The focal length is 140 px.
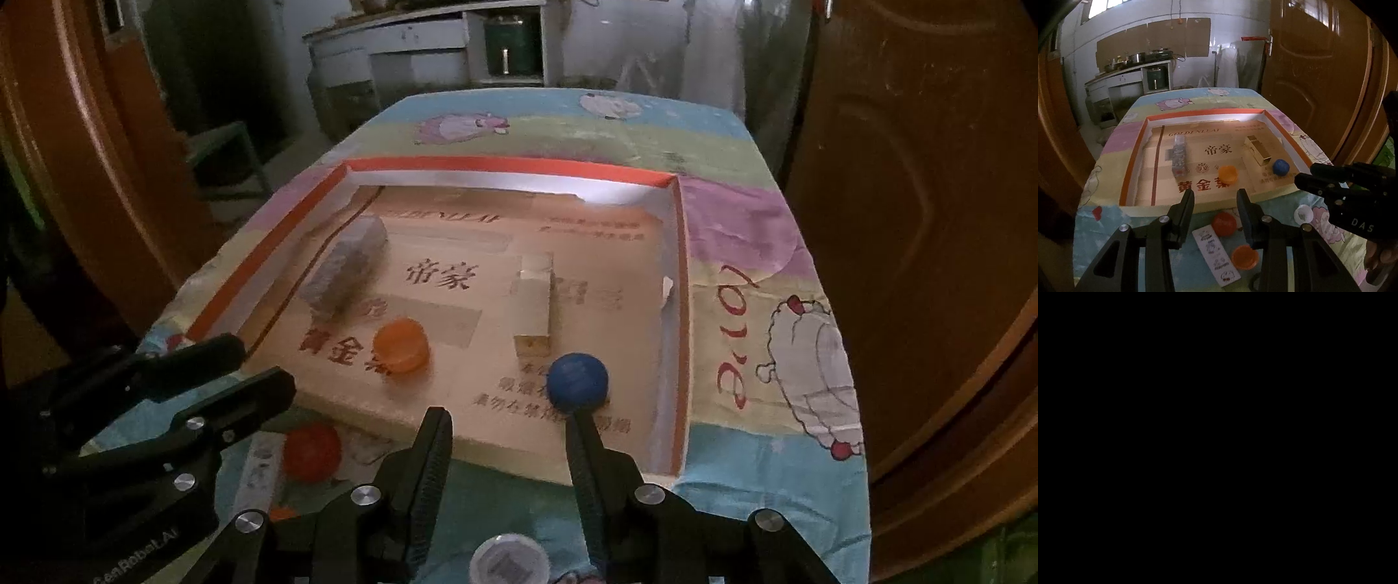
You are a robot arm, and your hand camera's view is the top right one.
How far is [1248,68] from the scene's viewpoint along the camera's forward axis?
132.2cm

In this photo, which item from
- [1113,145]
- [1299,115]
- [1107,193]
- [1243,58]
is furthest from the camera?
[1243,58]

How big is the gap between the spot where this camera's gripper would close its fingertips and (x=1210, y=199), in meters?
0.058

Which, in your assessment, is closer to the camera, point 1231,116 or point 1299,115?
point 1231,116

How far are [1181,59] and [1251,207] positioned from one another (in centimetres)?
208.2

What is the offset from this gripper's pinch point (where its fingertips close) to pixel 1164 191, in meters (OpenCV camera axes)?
(-0.075, 0.016, 0.056)

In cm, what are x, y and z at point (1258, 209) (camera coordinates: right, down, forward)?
(3.0, 3.7, 8.9)

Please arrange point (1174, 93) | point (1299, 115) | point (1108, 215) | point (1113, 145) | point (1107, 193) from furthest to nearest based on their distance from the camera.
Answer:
point (1299, 115), point (1174, 93), point (1113, 145), point (1107, 193), point (1108, 215)

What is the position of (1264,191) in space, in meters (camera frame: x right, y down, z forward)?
(0.059, 0.042, 0.159)

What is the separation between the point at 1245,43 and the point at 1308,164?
1.680 metres

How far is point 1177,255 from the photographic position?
126 millimetres

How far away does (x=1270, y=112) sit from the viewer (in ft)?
1.328

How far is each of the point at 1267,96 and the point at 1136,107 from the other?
94.4cm

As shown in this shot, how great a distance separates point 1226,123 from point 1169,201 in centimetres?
22.5

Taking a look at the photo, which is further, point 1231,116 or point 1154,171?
point 1231,116

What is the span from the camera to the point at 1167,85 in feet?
4.741

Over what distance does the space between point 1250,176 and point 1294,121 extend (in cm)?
68.5

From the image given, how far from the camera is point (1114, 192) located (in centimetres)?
17.3

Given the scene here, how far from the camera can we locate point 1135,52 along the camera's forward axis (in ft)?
4.229

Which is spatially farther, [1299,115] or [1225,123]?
[1299,115]

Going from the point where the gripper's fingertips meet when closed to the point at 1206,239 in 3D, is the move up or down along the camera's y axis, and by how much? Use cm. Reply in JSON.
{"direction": "down", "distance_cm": 5.8}

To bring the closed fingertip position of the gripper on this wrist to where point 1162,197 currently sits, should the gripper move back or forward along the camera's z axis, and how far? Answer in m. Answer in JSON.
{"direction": "forward", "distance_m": 0.049}

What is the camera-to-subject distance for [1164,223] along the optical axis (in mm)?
71

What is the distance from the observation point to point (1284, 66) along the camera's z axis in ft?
2.214

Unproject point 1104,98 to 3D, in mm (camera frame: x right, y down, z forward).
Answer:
(-1440, -757, 1222)

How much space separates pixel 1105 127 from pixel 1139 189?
204.5cm

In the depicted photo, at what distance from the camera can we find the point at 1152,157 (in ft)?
0.761
